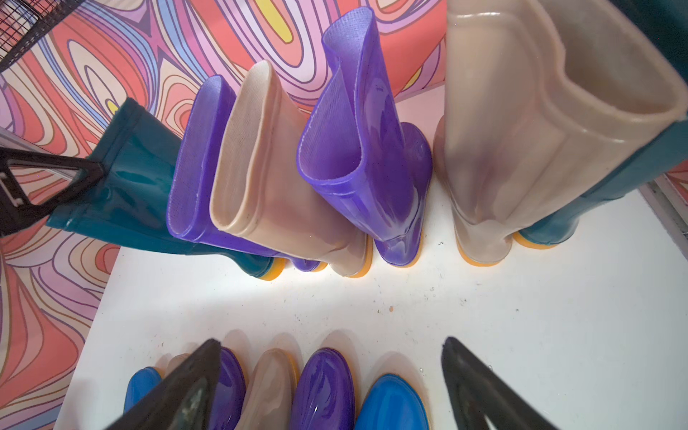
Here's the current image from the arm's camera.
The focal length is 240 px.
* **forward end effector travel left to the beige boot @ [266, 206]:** 10.5 centimeters.
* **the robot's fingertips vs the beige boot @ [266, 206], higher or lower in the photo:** Lower.
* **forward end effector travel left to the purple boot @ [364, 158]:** 7.3 centimeters.
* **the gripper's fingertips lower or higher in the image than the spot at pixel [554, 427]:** Higher.
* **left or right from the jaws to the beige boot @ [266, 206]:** Left.
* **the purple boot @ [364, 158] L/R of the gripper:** Right.
